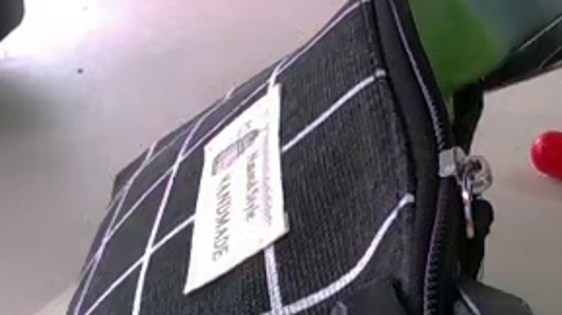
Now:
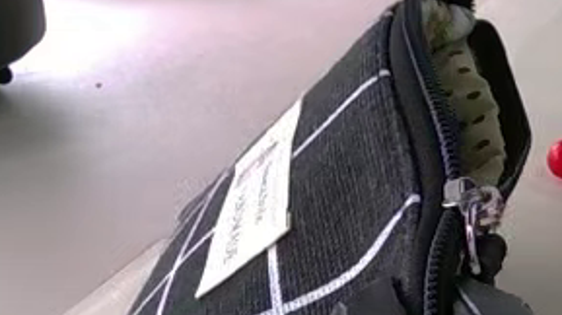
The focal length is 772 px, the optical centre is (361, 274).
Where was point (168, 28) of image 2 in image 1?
[152, 12]
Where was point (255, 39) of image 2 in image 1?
[241, 23]
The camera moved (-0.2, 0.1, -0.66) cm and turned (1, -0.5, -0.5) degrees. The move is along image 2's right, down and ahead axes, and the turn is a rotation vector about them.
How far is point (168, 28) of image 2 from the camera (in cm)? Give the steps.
In image 1: (152, 12)
Lens distortion: small
With the camera's turn undone = (152, 12) rotated by (-1, 0.5, 0.5) degrees = (163, 26)
Shift in x = 163 - 168 = -5 px, too small to triangulate
Depth by eye ≈ 49.0 cm
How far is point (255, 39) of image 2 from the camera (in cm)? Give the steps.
In image 1: (241, 23)
Lens distortion: small
With the camera's turn undone = (241, 23) rotated by (-1, 0.5, 0.5) degrees = (251, 37)
Shift in x = 251 - 255 = -4 px, too small to triangulate
Depth by eye ≈ 46.9 cm
